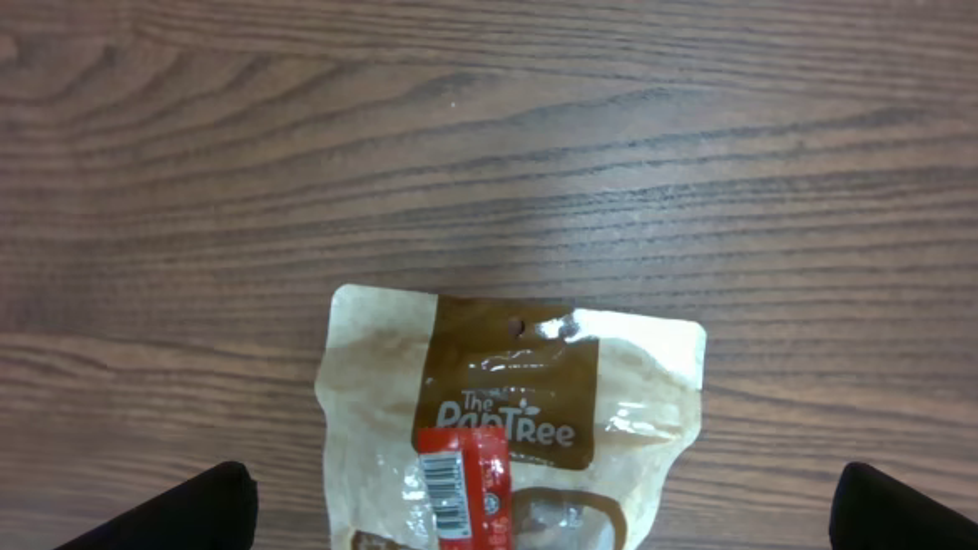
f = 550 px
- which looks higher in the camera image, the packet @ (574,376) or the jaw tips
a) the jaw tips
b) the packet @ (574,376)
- b
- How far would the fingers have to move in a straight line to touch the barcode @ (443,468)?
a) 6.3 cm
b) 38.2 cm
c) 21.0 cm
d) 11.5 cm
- d
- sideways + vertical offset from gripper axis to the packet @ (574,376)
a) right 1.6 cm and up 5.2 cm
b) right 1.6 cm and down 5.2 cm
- b
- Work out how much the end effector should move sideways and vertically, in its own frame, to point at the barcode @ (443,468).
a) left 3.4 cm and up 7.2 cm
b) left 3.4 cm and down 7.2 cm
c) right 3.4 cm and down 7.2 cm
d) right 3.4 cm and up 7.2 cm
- b
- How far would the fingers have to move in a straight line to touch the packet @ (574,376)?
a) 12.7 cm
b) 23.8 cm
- a
